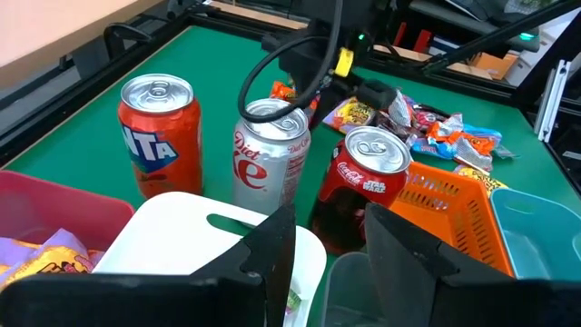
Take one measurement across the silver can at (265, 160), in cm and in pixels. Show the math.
Physical span ≈ 5.9 cm
Edge pixels: (233, 160), (304, 162)
Span in the image = √((304 - 233)² + (162 - 160)²) = 71 px
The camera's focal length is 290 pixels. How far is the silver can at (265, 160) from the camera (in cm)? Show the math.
Distance from the camera = focal length × physical span / span in the image = 290 × 5.9 / 71 = 24.1 cm
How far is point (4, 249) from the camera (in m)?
0.235
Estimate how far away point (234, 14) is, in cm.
66.3
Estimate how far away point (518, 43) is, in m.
0.763
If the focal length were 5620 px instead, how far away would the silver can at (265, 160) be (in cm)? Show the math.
Distance from the camera = focal length × physical span / span in the image = 5620 × 5.9 / 71 = 467.0 cm
